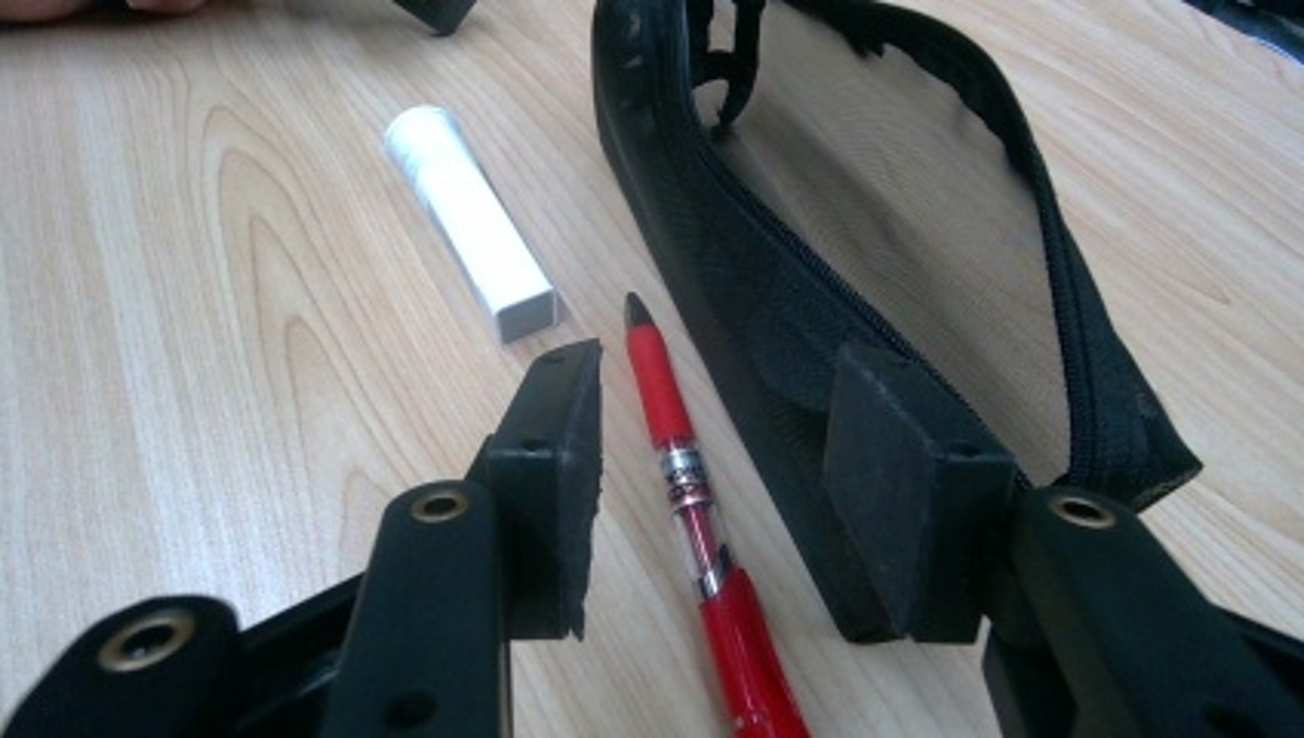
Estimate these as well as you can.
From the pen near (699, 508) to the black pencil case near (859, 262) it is 11.6 cm.
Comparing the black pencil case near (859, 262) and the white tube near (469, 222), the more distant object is the black pencil case.
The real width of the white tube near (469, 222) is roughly 2.1 cm.
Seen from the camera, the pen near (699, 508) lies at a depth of 17.1 cm.
